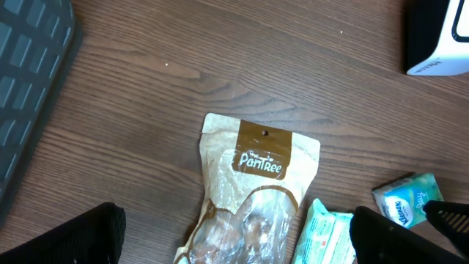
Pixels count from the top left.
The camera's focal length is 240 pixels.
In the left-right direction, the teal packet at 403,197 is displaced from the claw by 8.4in to the right.
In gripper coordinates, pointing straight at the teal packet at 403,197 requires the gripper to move down.
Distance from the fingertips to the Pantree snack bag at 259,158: 7.5in.
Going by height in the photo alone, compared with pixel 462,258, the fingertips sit higher.
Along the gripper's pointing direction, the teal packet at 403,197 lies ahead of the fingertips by 6.4in.
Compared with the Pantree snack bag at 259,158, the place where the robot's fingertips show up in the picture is lower.
